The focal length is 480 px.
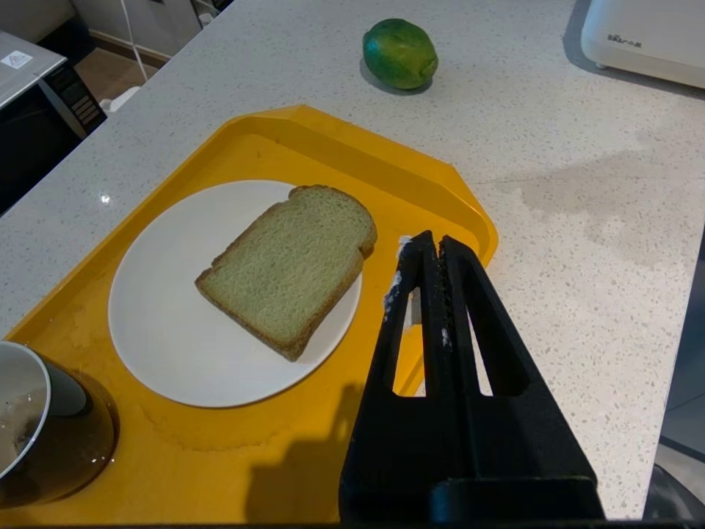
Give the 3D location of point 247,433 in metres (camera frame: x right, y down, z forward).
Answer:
(-0.074, 0.120, 0.342)

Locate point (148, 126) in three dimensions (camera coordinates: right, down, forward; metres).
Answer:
(-0.211, -0.144, 0.512)

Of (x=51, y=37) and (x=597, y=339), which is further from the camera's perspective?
(x=51, y=37)

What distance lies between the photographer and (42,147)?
1.715 metres

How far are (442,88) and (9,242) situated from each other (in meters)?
0.442

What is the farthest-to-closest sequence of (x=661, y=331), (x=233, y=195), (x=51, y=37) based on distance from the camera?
(x=51, y=37), (x=233, y=195), (x=661, y=331)

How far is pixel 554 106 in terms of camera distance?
482 mm

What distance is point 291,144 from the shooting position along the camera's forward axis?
0.477 meters

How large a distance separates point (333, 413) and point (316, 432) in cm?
1.8

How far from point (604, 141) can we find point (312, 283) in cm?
32.5

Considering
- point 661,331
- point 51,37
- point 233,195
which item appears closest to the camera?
point 661,331

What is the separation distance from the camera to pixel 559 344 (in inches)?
13.79

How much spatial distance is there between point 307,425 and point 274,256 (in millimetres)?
132

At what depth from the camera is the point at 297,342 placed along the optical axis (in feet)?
1.150

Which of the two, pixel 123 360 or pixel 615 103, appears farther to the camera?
pixel 615 103

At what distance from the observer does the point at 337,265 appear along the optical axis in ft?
1.208

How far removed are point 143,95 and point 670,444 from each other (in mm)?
1109

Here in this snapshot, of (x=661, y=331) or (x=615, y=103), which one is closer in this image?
(x=661, y=331)

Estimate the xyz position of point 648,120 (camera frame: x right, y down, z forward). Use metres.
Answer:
(0.305, -0.149, 0.460)

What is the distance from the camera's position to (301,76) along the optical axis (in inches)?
21.08

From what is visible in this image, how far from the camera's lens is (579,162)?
1.445 feet

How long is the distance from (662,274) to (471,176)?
18.6 cm

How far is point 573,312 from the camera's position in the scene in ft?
1.192
